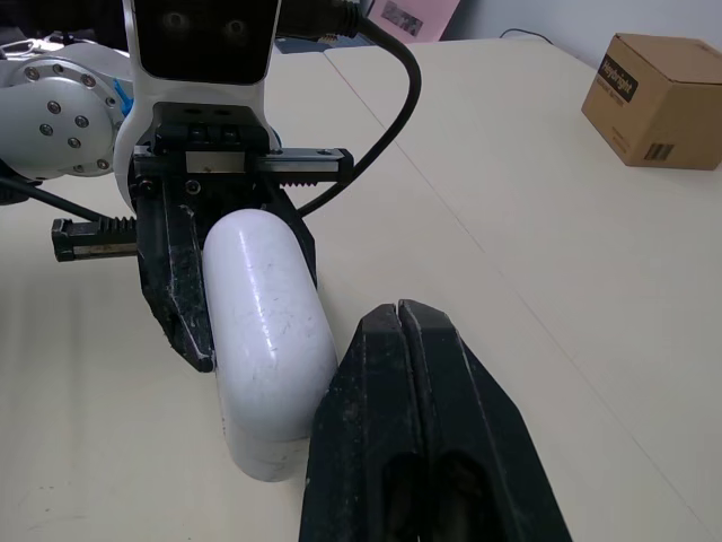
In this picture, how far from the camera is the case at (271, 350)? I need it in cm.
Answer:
The case at (271, 350) sits about 7.5 cm away.
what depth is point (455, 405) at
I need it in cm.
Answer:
Estimated at 6.2 cm.
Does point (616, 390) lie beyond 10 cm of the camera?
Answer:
yes
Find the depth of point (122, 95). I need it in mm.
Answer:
Maybe 188 mm.
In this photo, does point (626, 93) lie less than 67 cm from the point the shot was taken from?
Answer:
yes
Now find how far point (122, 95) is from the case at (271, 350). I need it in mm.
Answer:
Close to 169 mm.
